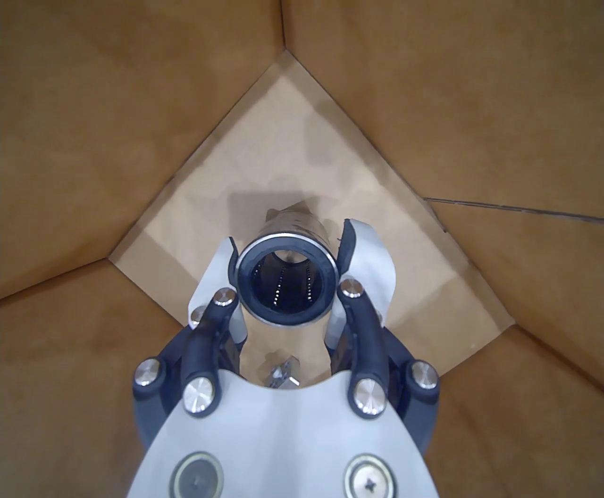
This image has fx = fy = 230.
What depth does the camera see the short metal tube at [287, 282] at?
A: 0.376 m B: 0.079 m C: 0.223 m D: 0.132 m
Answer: D
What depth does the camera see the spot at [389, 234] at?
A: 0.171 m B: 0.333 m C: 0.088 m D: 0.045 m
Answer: A
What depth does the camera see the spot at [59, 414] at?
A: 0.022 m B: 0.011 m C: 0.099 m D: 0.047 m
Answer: C
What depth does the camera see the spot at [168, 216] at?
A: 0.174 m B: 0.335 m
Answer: A
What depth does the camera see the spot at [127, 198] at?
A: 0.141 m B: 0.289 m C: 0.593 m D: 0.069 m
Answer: A
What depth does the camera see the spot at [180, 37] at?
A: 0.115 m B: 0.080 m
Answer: B
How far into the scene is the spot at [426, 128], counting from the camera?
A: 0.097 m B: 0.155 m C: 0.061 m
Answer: A
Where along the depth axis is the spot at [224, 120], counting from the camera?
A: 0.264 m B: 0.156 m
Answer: B
